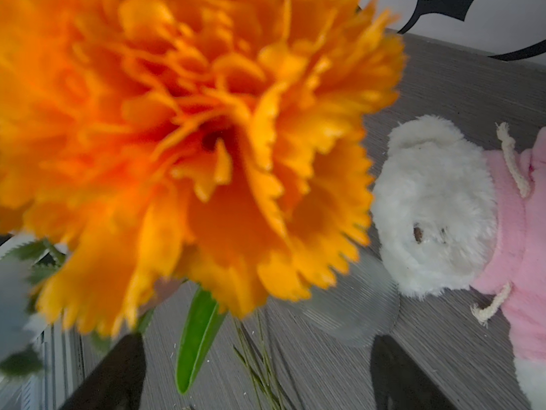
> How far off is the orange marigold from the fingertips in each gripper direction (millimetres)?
Left 14 millimetres / up 78 millimetres / back 16 millimetres
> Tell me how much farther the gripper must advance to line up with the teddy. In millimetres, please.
113 millimetres
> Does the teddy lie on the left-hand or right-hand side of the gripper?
Right
